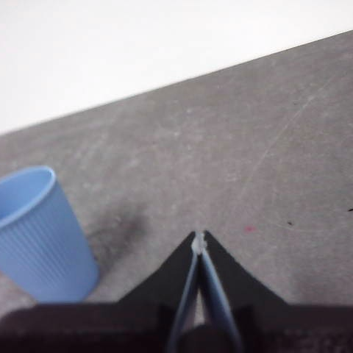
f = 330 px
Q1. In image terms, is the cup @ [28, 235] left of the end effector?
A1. Yep.

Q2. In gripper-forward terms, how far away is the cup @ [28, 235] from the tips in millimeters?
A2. 97

